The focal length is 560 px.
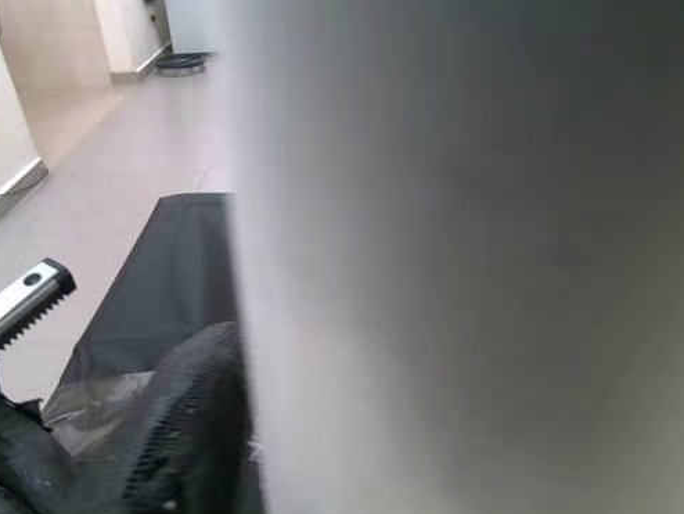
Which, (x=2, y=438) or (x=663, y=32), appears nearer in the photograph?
(x=663, y=32)

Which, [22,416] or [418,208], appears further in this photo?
[22,416]

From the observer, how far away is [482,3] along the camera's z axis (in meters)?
0.041

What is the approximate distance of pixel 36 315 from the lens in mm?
174

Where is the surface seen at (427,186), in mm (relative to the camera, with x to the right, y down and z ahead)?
(7, -6, 47)

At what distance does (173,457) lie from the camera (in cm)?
6.3

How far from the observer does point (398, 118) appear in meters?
0.045

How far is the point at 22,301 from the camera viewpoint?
171 mm

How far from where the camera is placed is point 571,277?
0.049 meters

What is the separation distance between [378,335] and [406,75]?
0.079 feet

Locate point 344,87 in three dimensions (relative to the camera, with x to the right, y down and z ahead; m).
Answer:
(0.000, -0.014, 0.046)

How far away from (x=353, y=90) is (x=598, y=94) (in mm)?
19

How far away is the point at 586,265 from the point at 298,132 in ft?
0.090

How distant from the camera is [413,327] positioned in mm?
53

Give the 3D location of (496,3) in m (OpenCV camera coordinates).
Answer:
(0.011, -0.018, 0.041)

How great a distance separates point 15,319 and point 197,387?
12.7 cm

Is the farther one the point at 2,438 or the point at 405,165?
the point at 2,438

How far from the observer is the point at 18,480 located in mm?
154

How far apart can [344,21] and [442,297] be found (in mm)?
25

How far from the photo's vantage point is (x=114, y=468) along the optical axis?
2.40 inches
